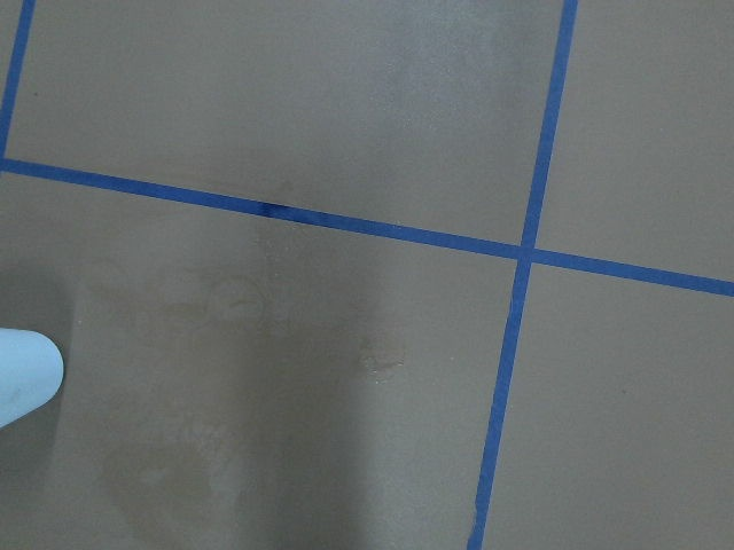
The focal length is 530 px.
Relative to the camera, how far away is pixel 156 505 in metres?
0.388

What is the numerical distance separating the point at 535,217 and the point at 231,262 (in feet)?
0.732

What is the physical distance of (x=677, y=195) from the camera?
0.375 metres

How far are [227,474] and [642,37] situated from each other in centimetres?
43.6

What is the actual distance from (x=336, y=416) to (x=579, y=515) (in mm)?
186

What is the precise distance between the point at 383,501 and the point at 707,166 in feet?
1.089

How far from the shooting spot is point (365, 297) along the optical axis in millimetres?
384

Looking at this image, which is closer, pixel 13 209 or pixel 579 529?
pixel 579 529

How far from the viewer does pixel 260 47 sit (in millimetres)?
391

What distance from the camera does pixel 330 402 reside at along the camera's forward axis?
384 mm

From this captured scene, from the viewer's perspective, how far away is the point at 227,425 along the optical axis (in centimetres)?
38.7

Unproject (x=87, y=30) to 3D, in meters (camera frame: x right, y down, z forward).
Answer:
(-0.211, -0.184, 0.399)

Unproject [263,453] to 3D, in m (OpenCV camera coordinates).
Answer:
(-0.076, 0.131, 0.385)

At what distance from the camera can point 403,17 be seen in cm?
38.7

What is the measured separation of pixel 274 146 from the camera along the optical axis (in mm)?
390

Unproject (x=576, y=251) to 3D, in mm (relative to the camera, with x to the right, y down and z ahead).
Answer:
(149, -15, 378)

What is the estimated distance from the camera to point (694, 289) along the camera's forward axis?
37.3cm

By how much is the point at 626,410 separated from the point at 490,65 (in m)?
0.265

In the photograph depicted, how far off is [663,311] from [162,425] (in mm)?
371
